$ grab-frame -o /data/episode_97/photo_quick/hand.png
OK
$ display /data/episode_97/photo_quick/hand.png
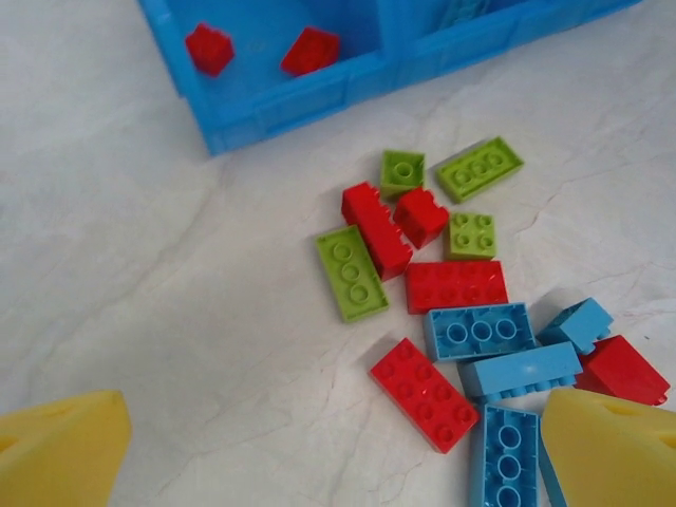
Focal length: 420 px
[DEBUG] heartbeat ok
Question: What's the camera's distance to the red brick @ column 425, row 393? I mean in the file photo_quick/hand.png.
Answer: 24.7 cm.

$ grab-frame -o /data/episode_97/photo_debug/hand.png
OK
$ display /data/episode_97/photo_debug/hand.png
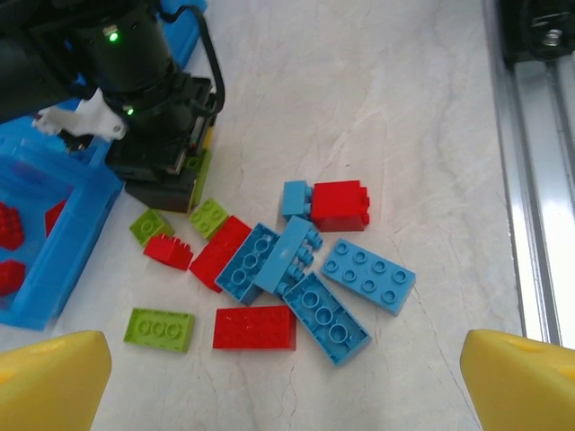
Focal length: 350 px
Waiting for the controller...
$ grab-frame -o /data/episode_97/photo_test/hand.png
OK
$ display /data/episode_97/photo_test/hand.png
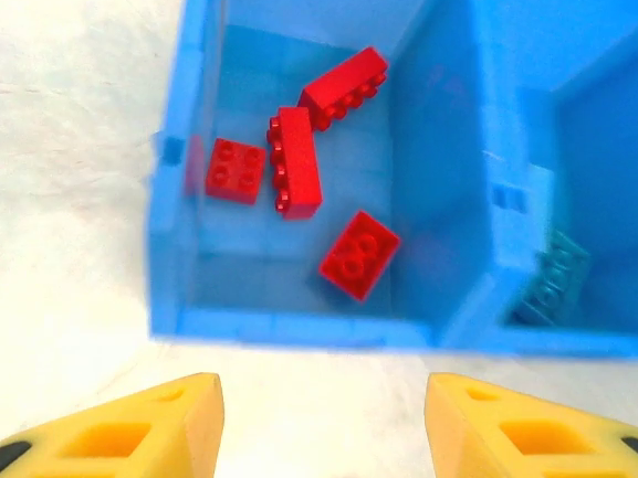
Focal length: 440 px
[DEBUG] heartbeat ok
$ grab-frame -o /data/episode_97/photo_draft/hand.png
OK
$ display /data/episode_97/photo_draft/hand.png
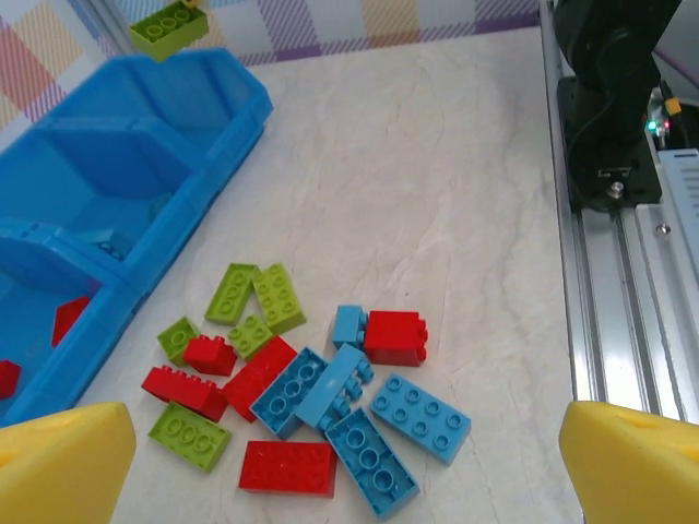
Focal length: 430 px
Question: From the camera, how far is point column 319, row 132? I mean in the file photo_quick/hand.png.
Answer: 34.1 cm.

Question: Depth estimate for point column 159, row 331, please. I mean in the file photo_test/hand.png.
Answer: 19.6 cm.

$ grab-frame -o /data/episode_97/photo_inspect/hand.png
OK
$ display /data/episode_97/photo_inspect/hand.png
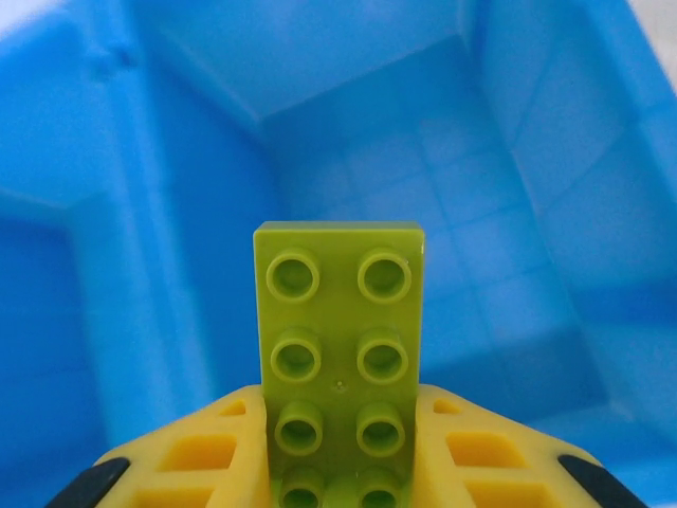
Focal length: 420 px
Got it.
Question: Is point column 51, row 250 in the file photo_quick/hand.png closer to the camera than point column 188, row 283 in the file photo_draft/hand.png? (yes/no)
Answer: Yes.

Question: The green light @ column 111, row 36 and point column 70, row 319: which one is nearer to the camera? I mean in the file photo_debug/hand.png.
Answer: The green light @ column 111, row 36.

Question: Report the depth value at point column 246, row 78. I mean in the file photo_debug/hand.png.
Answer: 43.3 cm.

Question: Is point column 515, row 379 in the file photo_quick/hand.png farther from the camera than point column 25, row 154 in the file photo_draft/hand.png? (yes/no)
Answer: No.

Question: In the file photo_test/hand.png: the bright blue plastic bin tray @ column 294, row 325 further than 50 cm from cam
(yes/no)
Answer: No.

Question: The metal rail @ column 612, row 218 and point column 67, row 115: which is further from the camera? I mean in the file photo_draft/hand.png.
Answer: Point column 67, row 115.

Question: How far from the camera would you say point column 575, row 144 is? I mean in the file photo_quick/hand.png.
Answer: 34.6 cm.

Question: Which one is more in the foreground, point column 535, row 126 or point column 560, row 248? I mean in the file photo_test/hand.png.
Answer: Point column 560, row 248.

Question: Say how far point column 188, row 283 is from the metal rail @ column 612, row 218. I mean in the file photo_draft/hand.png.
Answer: 40.9 cm.

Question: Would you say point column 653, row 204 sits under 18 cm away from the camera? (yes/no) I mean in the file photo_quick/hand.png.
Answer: No.

